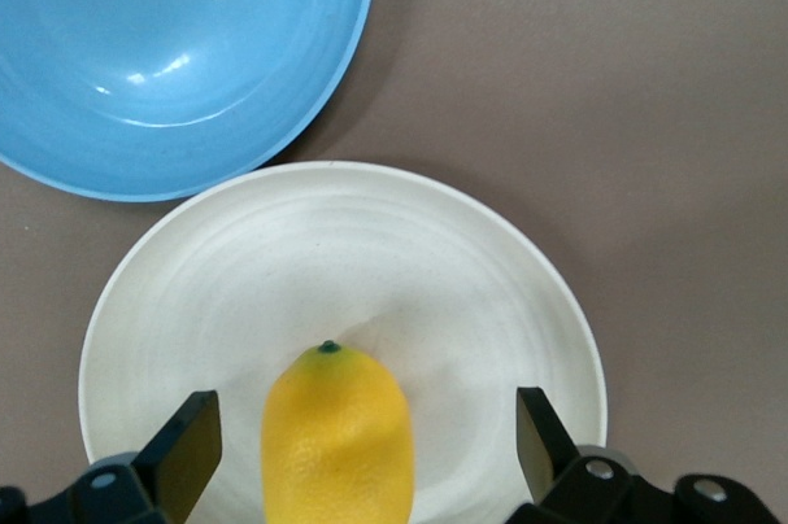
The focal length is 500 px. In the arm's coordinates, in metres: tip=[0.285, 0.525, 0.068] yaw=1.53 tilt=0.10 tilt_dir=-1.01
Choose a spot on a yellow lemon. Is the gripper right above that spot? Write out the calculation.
Yellow lemon: pixel (336, 440)
Where the gripper would land: (387, 325)
Offset right in the picture: about -0.013 m
Offset up in the picture: about -0.020 m
Picture right, in the arm's axes = (cos(yaw), sin(yaw)) = (cos(1.53), sin(1.53)) = (0.041, 0.999)
Picture up, in the arm's axes = (-sin(yaw), cos(yaw)) = (-0.999, 0.041)
Move = offset right * picture right + offset up * picture up = -0.013 * (0.041, 0.999) + (-0.020) * (-0.999, 0.041) = (0.019, -0.014) m
Goal = tip + move = (0.285, 0.525) + (0.019, -0.014) = (0.304, 0.511) m
Distance to move = sqrt(0.019^2 + (-0.014)^2) = 0.024 m
Lined up (within 0.02 m)? 0.024 >= 0.02, so no
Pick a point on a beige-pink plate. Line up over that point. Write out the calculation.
Beige-pink plate: pixel (438, 252)
Where the gripper would land: (387, 325)
Offset right in the picture: about 0.023 m
Offset up in the picture: about 0.035 m
Picture right, in the arm's axes = (cos(yaw), sin(yaw)) = (cos(1.53), sin(1.53)) = (0.041, 0.999)
Picture up, in the arm's axes = (-sin(yaw), cos(yaw)) = (-0.999, 0.041)
Move = offset right * picture right + offset up * picture up = 0.023 * (0.041, 0.999) + 0.035 * (-0.999, 0.041) = (-0.034, 0.024) m
Goal = tip + move = (0.285, 0.525) + (-0.034, 0.024) = (0.251, 0.549) m
Distance to move = sqrt((-0.034)^2 + 0.024^2) = 0.042 m
Lined up already (within 0.02 m)? 0.042 >= 0.02, so no
